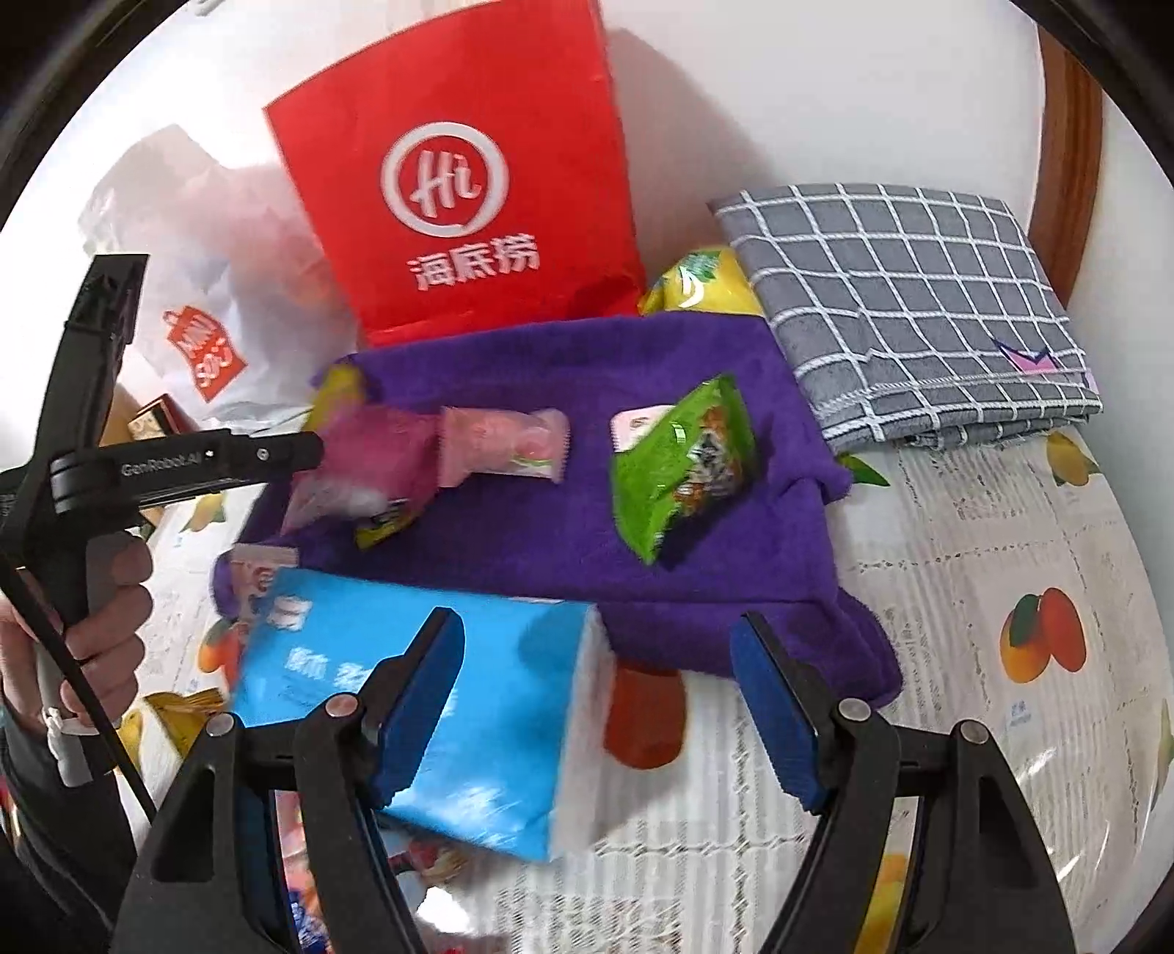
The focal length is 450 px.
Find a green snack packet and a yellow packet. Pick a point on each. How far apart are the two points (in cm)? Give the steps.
Green snack packet: at (683, 463), depth: about 18.6 cm
Yellow packet: at (698, 283), depth: about 28.8 cm
Offset in the image plane: about 14.2 cm
Depth offset = 28.8 - 18.6 = 10.2 cm
Total distance = sqrt(offset in the image plane^2 + depth offset^2) = sqrt(14.2^2 + 10.2^2) = 17.5 cm
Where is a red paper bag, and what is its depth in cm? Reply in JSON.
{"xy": [463, 184], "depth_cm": 22.3}
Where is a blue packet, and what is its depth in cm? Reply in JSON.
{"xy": [508, 709], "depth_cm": 12.4}
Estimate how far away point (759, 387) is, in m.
0.244
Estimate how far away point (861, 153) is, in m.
0.259
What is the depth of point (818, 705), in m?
0.071
